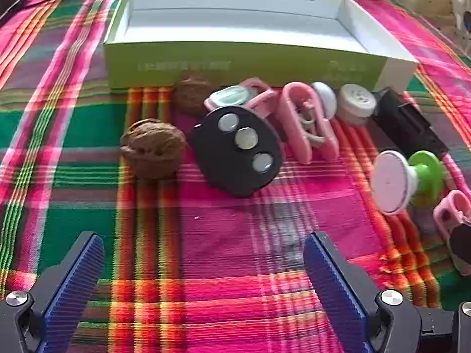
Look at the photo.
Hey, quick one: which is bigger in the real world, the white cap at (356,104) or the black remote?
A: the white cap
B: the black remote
B
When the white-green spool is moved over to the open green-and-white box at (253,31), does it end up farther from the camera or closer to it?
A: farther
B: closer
A
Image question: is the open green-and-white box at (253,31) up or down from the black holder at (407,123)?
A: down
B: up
B
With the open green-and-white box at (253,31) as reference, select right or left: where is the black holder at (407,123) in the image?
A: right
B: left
A
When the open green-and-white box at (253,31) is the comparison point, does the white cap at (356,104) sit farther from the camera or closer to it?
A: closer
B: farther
A
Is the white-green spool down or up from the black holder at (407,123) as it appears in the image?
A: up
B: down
B
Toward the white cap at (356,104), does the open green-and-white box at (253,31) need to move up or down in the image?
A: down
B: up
A
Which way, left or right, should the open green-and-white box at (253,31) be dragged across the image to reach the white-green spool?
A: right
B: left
A
